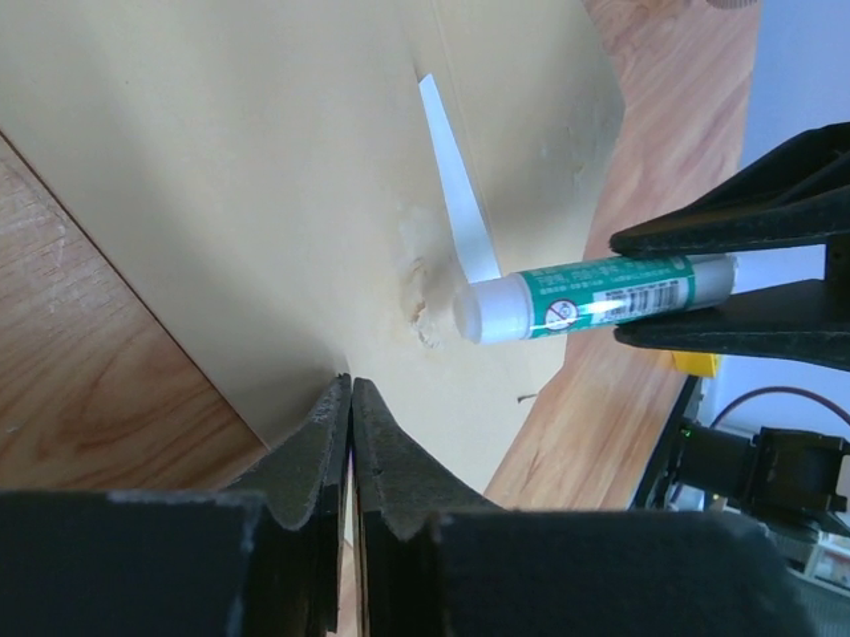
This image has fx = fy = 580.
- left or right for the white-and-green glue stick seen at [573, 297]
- Right.
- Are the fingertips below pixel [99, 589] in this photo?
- No.
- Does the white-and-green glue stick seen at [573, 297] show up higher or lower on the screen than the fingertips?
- Higher.
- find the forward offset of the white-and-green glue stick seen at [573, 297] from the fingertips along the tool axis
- Approximately 0.021 meters.
